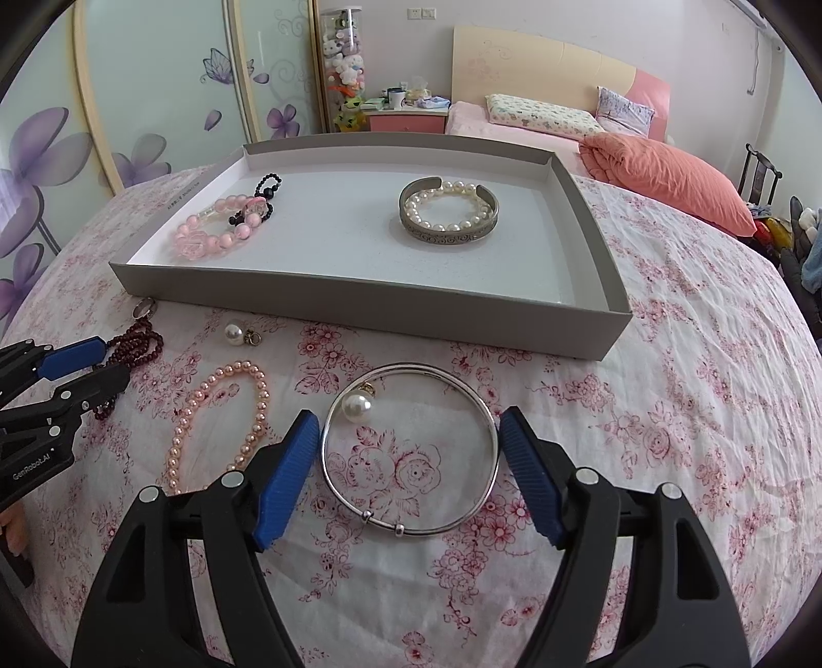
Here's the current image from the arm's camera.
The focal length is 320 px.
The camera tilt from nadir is 37 degrees.
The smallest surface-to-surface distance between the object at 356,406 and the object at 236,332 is 5.9 cm.
